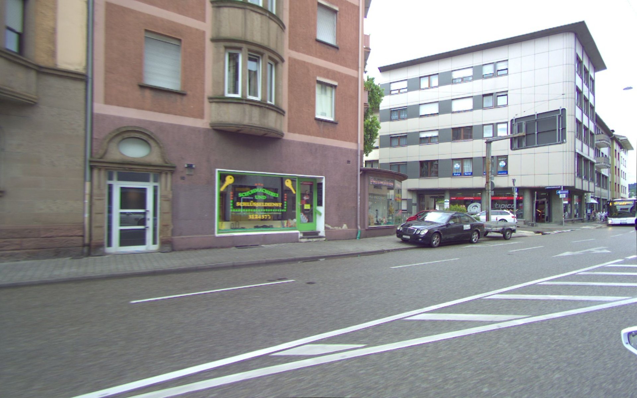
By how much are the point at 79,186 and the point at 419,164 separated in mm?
37101

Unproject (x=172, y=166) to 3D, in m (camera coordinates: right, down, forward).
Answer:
(-4.80, -1.08, 10.55)

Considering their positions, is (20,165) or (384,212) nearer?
(20,165)

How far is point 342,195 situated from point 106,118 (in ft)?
29.9

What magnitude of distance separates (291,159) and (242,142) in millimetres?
2132

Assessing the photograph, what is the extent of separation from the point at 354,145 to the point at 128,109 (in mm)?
8960

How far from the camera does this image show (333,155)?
1429cm

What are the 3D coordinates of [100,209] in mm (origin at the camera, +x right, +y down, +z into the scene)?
(-6406, 218, 9469)

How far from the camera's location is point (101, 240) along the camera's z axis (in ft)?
30.9

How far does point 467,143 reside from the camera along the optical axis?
34.9 m

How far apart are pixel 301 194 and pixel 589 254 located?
429 inches

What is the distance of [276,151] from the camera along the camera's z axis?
41.7ft

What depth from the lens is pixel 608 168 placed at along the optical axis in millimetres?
58129

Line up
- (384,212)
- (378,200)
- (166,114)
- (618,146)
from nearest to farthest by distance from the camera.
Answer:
(166,114), (378,200), (384,212), (618,146)

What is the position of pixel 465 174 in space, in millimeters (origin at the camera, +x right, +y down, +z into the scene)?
(15517, -2716, 34921)

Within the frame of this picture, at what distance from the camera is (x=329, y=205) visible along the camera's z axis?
46.7 ft

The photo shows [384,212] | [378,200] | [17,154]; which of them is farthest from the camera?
[384,212]

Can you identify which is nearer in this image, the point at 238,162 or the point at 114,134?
the point at 114,134

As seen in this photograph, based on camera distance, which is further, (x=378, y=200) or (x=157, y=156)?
(x=378, y=200)

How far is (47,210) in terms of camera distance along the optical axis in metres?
8.90

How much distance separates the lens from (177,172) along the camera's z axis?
10.7 m

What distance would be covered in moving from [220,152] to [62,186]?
14.9 ft

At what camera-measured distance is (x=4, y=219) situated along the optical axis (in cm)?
838
